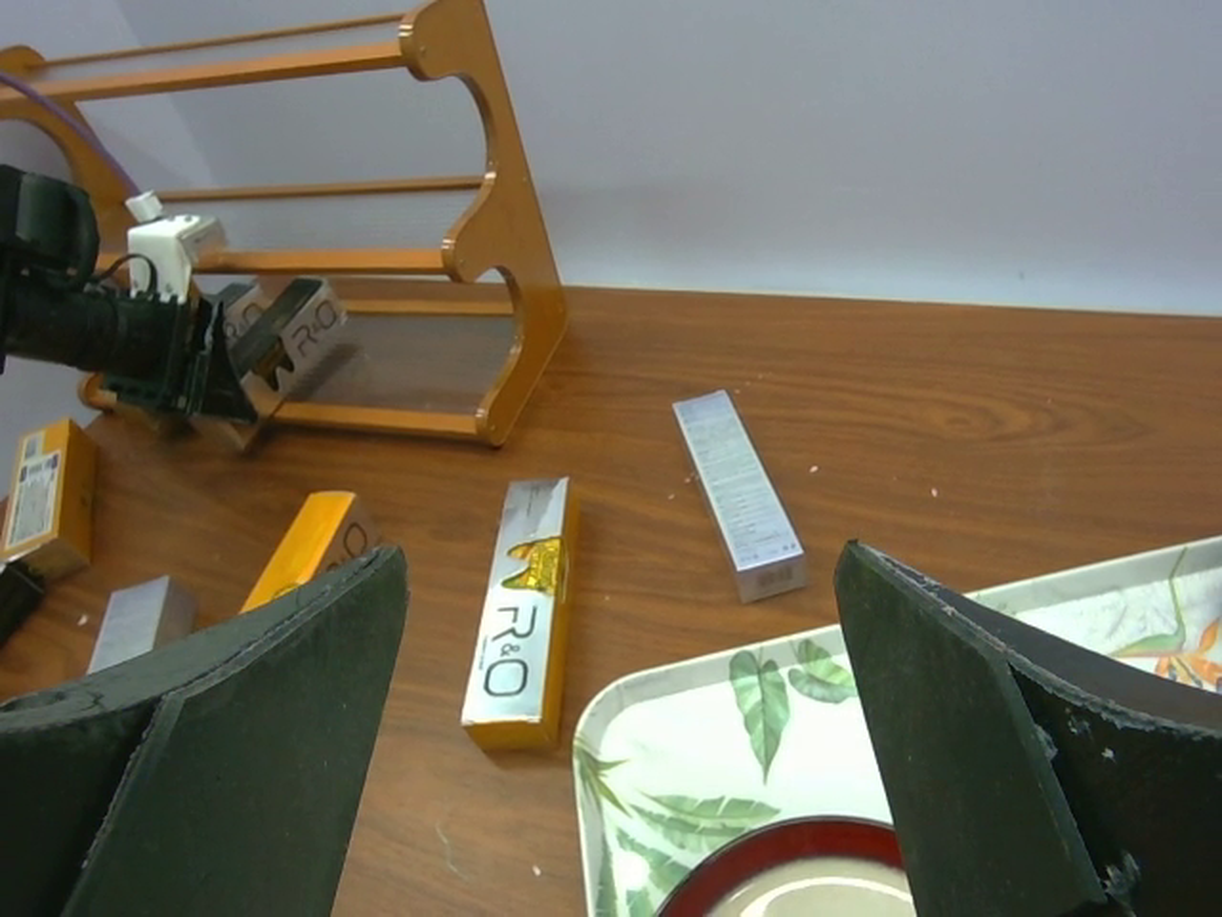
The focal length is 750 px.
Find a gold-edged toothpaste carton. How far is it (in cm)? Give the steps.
Position in the image: (516, 686)
Edge pixels: (483, 610), (567, 617)
Size in pixels = sqrt((567 - 483)**2 + (617 - 610)**2) = 84 px
Real size ~ 5.3 cm
Depth = focal length * real size / size in pixels = 750 * 5.3 / 84 = 47.3 cm
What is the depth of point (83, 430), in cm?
78.3
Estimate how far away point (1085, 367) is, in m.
0.583
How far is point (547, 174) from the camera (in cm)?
75.6
